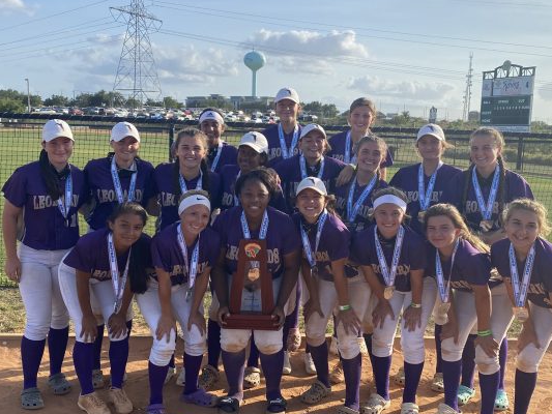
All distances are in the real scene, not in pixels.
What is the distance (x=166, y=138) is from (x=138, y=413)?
23.5 m

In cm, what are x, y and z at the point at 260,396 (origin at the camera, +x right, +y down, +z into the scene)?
(-14, 169, 491)

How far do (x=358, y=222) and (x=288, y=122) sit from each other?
141 centimetres

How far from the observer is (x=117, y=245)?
435 centimetres

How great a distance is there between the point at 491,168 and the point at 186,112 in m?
68.2

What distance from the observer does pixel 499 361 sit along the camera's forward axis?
15.4 feet

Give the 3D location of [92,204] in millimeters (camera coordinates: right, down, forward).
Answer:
(-1596, -20, 4906)

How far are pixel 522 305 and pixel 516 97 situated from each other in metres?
43.6

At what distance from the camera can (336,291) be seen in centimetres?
462

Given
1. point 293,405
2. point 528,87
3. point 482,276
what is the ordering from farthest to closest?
point 528,87, point 293,405, point 482,276

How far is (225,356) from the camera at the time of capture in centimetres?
460

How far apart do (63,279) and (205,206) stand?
1277 millimetres

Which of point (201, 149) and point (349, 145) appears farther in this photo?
point (349, 145)

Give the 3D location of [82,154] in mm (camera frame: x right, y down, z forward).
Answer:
(-8375, -2252, 24467)

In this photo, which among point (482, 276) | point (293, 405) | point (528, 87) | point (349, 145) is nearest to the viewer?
point (482, 276)

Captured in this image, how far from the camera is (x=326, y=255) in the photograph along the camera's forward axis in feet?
14.6

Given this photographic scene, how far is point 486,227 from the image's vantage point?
476cm

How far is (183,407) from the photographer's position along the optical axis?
15.3 feet

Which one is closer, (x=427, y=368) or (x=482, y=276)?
(x=482, y=276)

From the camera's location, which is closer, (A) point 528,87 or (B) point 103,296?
(B) point 103,296

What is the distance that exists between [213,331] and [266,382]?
2.59ft

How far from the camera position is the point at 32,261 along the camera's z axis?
14.8 feet

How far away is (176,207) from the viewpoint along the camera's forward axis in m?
4.95
